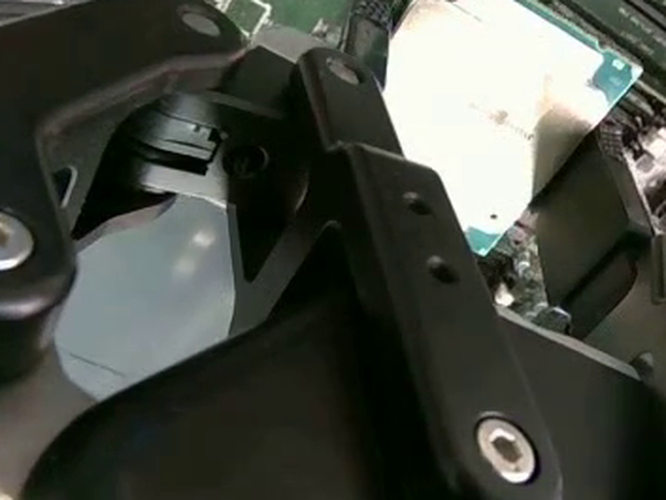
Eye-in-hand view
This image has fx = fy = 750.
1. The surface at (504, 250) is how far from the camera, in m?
0.386 m
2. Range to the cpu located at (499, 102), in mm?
143 mm
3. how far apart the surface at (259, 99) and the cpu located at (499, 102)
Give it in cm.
5.3 cm
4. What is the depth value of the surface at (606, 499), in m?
0.076 m
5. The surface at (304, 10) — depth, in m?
0.317 m
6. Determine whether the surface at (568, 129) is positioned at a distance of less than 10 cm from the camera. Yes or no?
No
